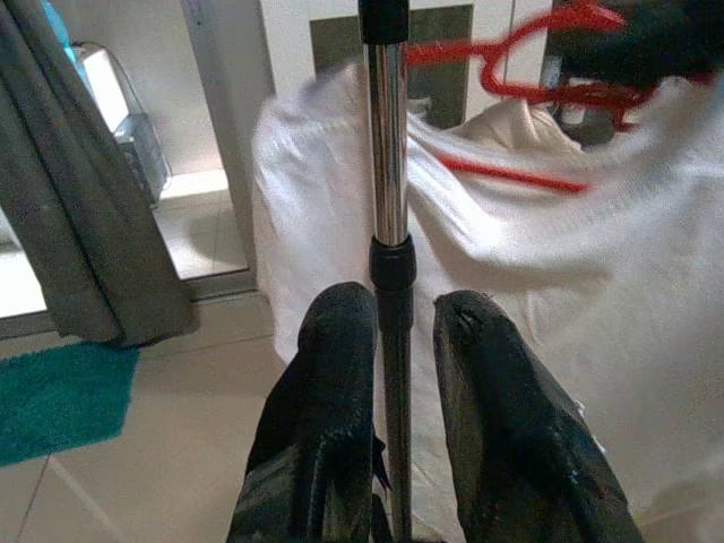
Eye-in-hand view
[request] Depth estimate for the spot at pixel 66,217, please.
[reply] Around 909 mm.
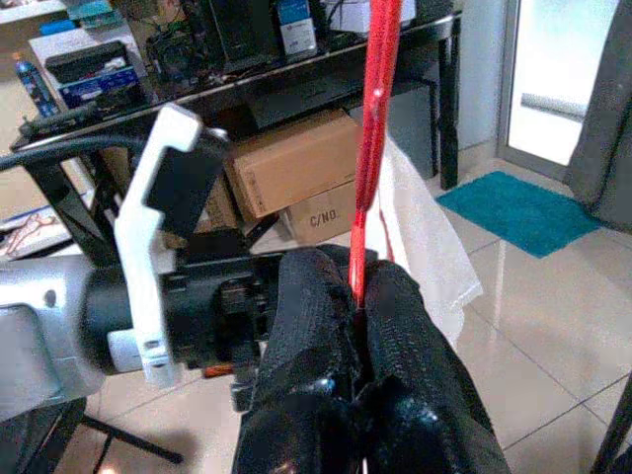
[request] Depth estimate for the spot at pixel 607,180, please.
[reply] Around 1117 mm.
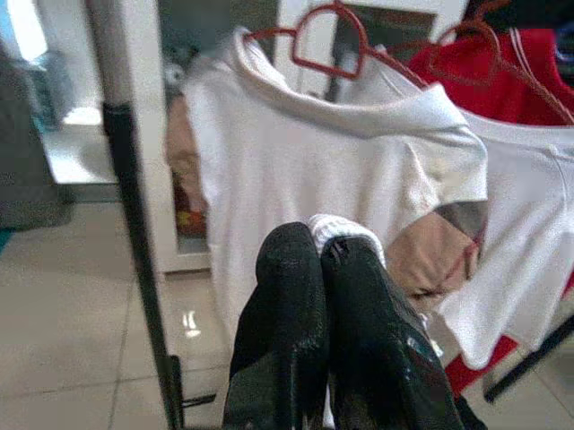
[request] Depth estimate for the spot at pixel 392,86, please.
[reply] Around 469 mm.
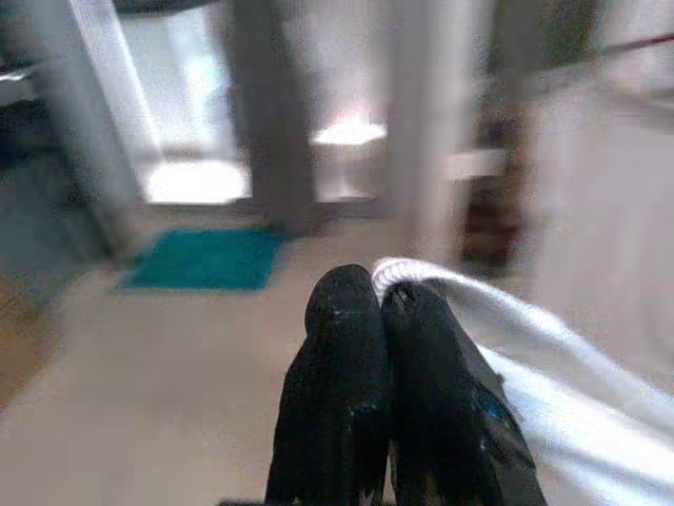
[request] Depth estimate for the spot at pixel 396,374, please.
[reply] Around 70 mm.
